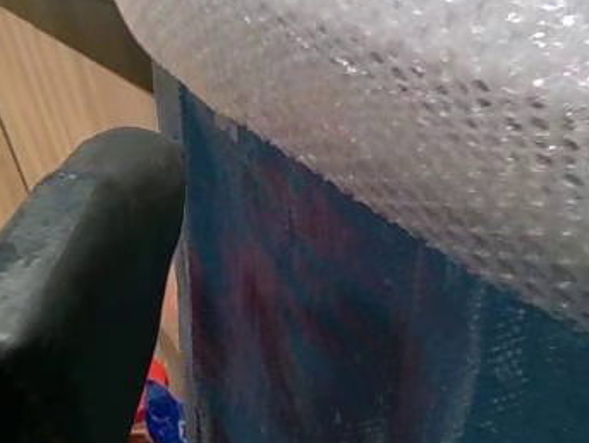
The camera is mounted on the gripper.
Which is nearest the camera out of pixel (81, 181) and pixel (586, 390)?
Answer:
pixel (81, 181)
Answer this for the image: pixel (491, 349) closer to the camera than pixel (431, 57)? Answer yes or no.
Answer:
no
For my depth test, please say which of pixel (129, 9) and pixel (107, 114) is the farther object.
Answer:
pixel (107, 114)
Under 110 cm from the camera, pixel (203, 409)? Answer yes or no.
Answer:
yes
